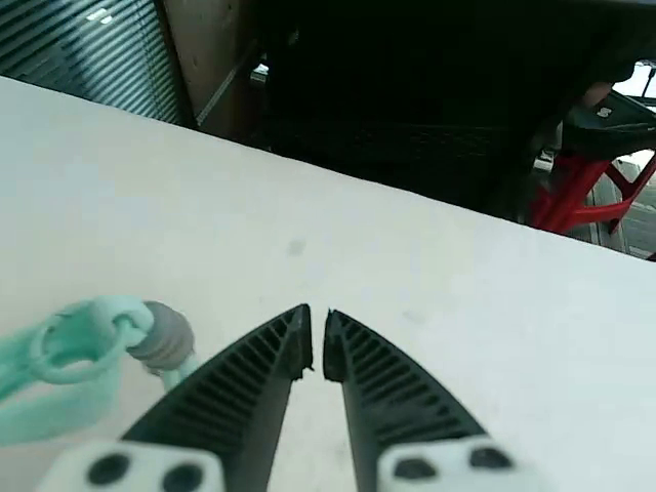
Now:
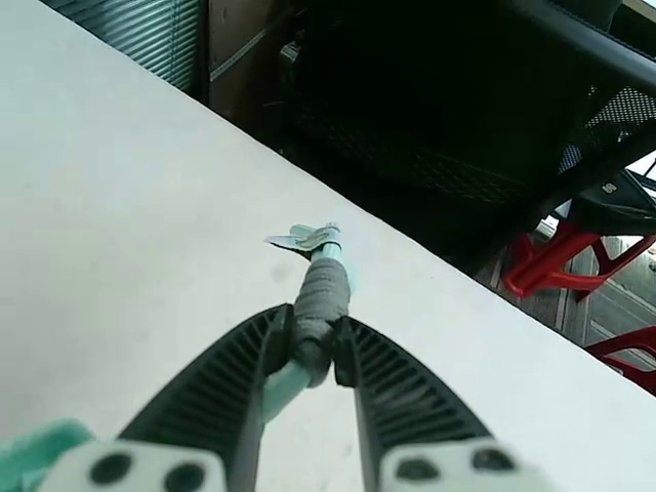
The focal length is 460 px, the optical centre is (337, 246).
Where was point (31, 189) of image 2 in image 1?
[132, 234]
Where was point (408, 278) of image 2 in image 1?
[467, 247]
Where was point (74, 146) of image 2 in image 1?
[158, 194]
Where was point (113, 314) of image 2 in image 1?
[217, 318]
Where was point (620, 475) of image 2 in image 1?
out of view
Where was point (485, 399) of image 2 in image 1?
[567, 340]
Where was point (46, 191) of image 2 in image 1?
[145, 233]
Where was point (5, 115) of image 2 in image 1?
[100, 181]
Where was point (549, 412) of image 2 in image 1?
[636, 343]
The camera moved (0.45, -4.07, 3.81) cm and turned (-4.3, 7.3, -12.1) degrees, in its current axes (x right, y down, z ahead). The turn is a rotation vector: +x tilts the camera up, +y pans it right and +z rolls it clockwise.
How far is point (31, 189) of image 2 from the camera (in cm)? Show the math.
In image 1: (132, 234)
Lens distortion: small
Corrected for the turn = (132, 234) rotated by (4.3, -7.3, 12.1) degrees = (67, 145)
Shift in y = 145 - 189 = -44 px
Pixels from centre = 145 - 246 = -101 px
Depth = (focal length * move down - pixels from centre * move ahead) / shift = (460 * (-4.07) - (-101) * 3.81) / (-44) = (-1872.2 - (-384.81)) / (-44) = -1487.39 / (-44) = 33.8 cm
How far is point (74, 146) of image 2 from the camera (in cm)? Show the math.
In image 1: (158, 194)
Lens distortion: small
Corrected for the turn = (158, 194) rotated by (4.3, -7.3, 12.1) degrees = (104, 109)
Shift in y = 109 - 146 = -37 px
Pixels from centre = 109 - 246 = -137 px
Depth = (focal length * move down - pixels from centre * move ahead) / shift = (460 * (-4.07) - (-137) * 3.81) / (-37) = (-1872.2 - (-521.97)) / (-37) = -1350.23 / (-37) = 36.5 cm
